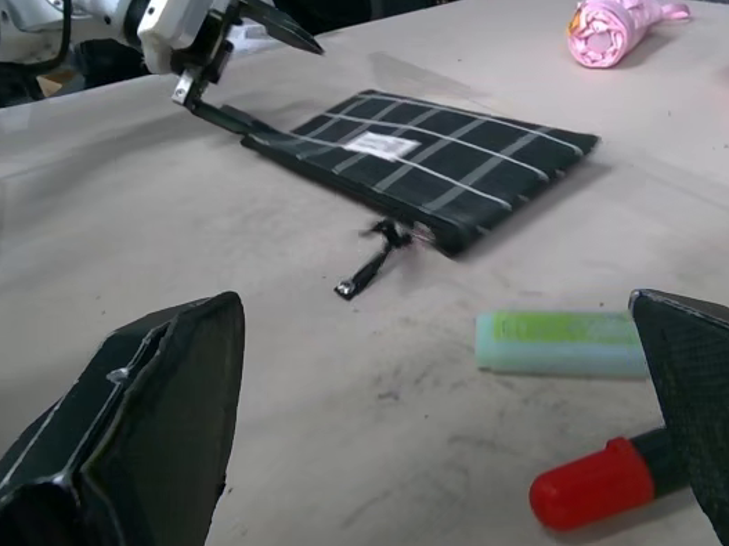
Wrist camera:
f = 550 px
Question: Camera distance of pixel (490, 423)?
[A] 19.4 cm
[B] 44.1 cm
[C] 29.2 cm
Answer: A

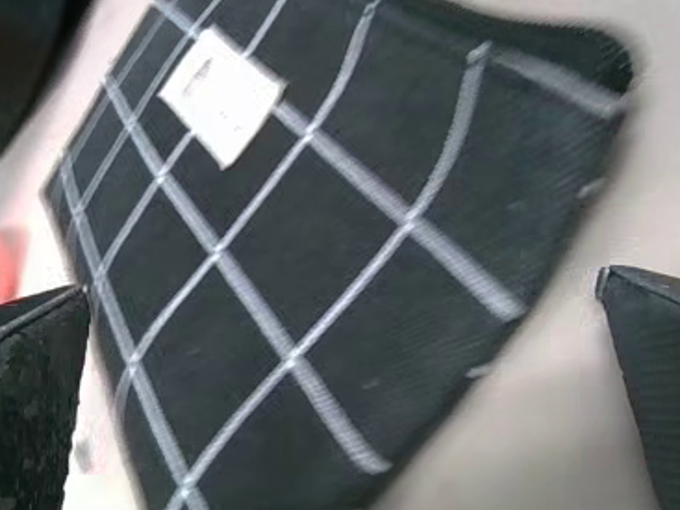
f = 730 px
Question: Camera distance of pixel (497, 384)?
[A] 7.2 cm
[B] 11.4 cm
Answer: B

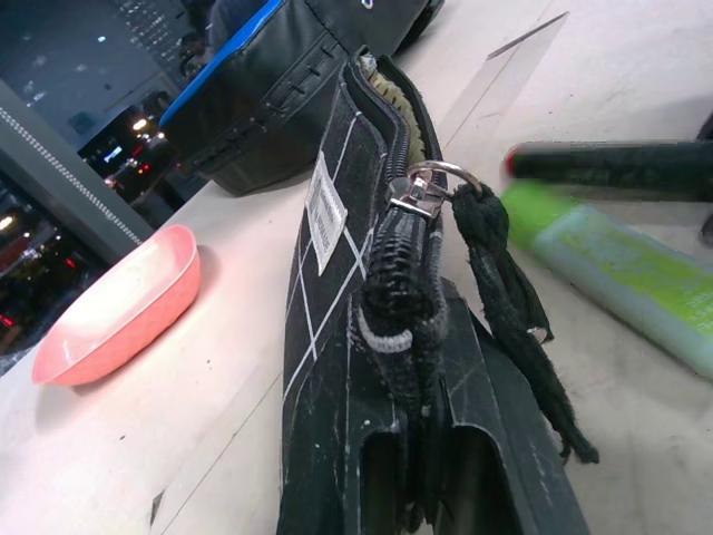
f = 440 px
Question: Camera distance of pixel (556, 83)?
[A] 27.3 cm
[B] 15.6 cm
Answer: A

